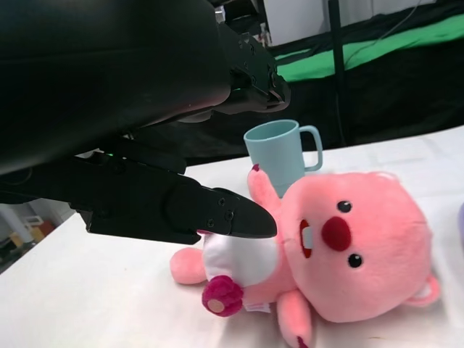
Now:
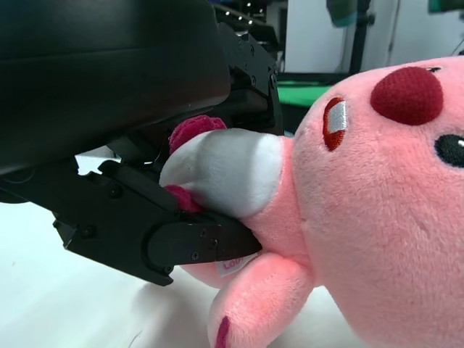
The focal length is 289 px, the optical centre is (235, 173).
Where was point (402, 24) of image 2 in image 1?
out of view
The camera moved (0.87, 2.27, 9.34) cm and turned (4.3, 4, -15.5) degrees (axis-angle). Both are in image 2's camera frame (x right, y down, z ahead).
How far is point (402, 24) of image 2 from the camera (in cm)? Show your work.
Match in image 1: out of view, so can't triangulate
Depth by eye ≈ 136.0 cm
